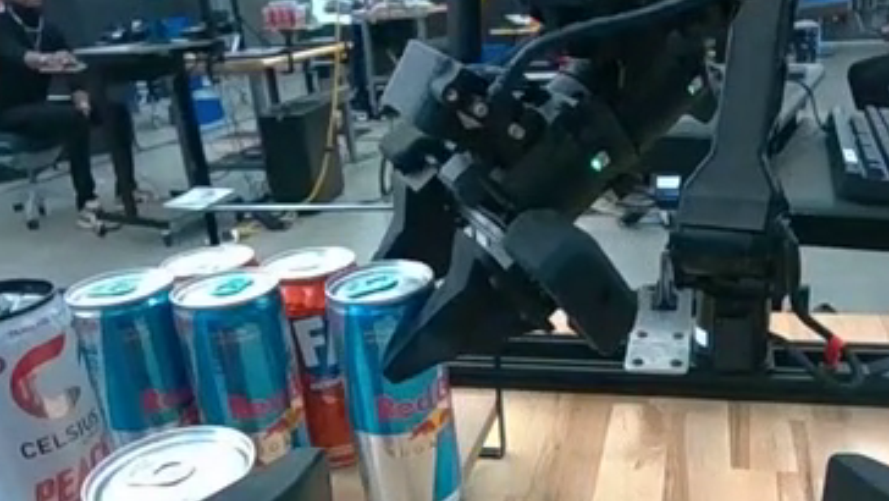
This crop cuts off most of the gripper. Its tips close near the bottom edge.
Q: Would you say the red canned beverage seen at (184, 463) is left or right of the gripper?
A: Left
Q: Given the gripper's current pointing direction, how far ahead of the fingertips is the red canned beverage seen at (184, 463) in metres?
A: Approx. 0.135 m
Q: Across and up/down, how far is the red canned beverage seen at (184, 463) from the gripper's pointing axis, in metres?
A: 0.117 m left, then 0.070 m down
